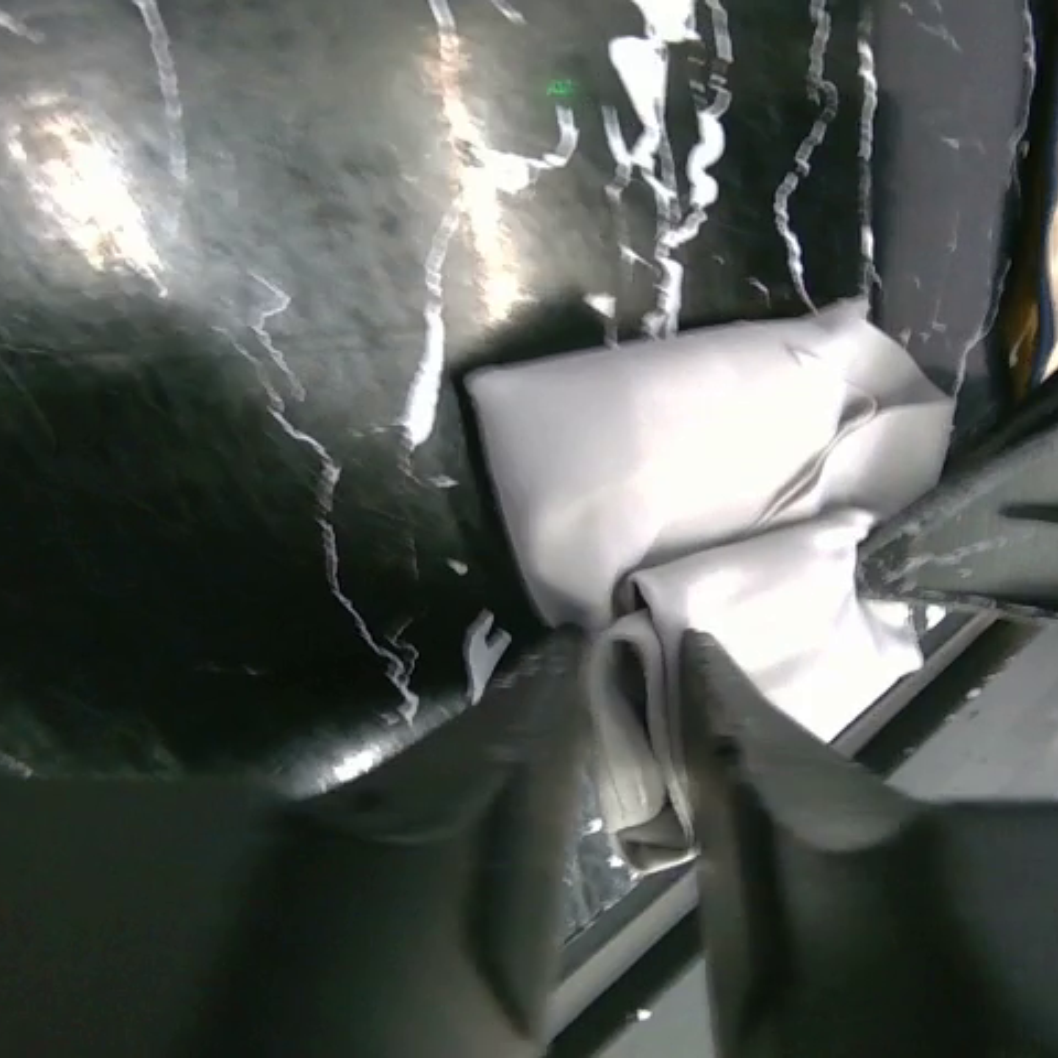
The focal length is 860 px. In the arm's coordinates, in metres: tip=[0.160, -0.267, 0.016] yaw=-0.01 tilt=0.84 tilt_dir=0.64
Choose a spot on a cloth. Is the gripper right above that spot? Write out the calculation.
Cloth: pixel (695, 479)
Spot straight below the gripper: (626, 648)
Offset right in the image ≈ 0.016 m
Offset up in the image ≈ 0.027 m
Image right, in the arm's axes = (cos(yaw), sin(yaw)) = (cos(-0.01), sin(-0.01)) = (1.000, -0.010)
Image up, in the arm's axes = (-sin(yaw), cos(yaw)) = (0.010, 1.000)
Move = offset right × image right + offset up × image up = 0.016 × (1.000, -0.010) + 0.027 × (0.010, 1.000) = (0.016, 0.027) m
New position = tip + move = (0.160, -0.267) + (0.016, 0.027) = (0.176, -0.240) m
Distance to move = √(0.016² + 0.027²) = 0.031 m
Lined up (within 0.02 m)? 0.031 ≥ 0.02, so no
